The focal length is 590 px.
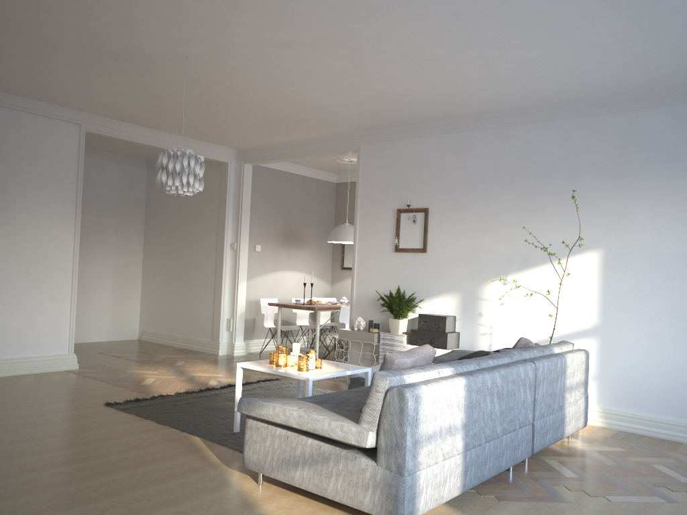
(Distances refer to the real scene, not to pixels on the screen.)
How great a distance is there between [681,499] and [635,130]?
298cm

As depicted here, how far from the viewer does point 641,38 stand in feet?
12.5

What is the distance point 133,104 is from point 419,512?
4961 mm

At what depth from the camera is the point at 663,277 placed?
4.79 meters

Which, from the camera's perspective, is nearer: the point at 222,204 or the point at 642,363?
the point at 642,363

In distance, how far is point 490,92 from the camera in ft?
16.6

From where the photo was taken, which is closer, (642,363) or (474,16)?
(474,16)

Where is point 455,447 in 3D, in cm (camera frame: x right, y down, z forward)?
(56, 90, 297)

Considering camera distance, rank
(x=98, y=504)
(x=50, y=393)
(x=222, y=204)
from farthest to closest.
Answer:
1. (x=222, y=204)
2. (x=50, y=393)
3. (x=98, y=504)

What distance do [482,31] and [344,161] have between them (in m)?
4.80

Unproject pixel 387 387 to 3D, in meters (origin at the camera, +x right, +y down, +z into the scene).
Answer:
(0.20, 0.55, 2.72)

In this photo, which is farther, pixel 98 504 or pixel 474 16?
pixel 474 16

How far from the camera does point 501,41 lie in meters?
3.97

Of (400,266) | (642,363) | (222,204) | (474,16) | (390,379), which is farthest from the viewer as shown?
(222,204)

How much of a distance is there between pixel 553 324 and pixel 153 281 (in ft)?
20.1

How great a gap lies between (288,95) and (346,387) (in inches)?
117

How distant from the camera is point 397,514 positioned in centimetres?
263

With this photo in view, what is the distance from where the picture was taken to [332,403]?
346 centimetres

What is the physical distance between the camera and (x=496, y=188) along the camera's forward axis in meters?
5.73

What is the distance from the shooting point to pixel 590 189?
5.18m

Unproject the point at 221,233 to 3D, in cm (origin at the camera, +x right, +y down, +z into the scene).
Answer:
(-167, -45, 811)

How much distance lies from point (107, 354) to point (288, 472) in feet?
17.5

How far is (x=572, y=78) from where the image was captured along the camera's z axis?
4606 mm
